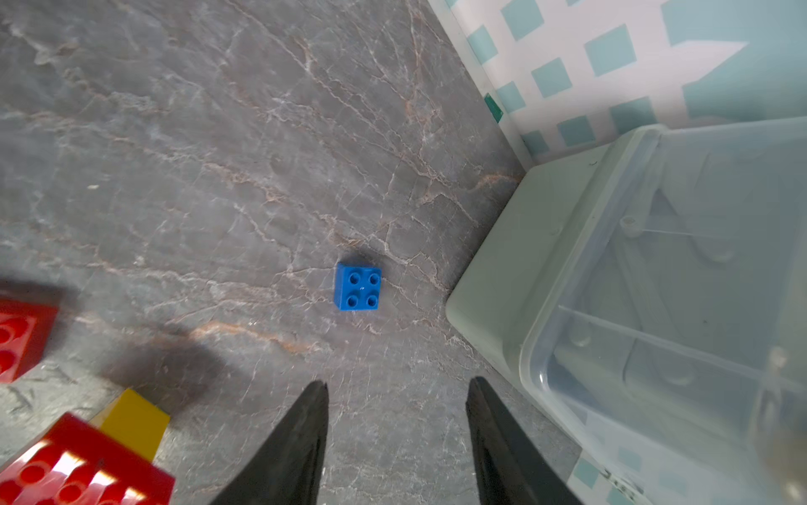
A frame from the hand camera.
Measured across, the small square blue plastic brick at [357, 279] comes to 3.5 centimetres.
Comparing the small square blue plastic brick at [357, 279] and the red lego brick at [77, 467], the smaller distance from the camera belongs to the red lego brick.
